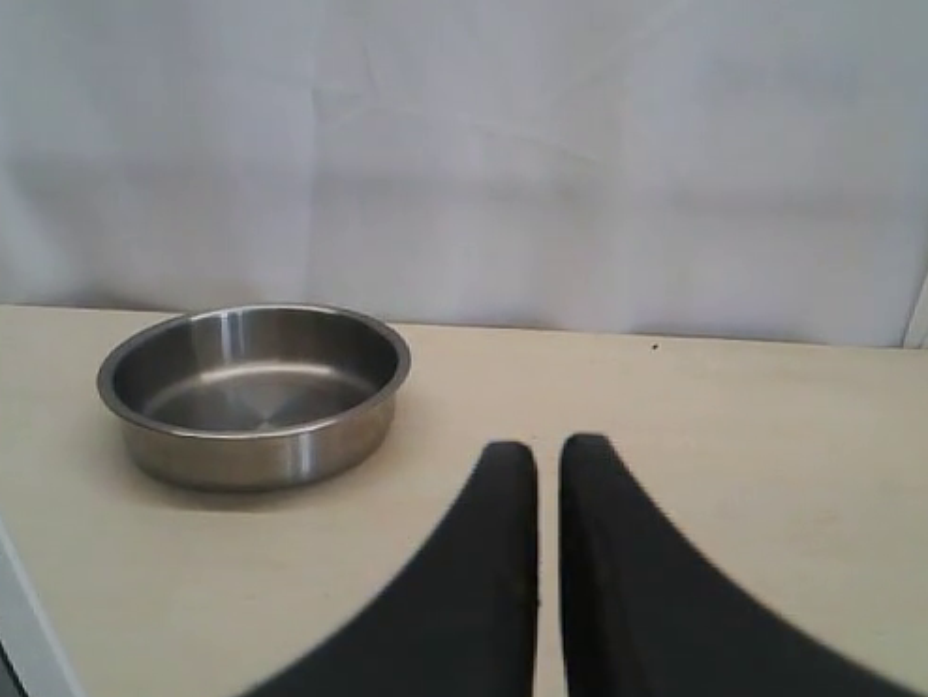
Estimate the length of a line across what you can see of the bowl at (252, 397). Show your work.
True size ≈ 15.9 cm
Edge pixels: (102, 397), (395, 397)
Size in pixels = 395 − 102 = 293 px
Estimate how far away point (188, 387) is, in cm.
59.9
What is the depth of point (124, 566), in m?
0.452
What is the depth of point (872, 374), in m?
0.686
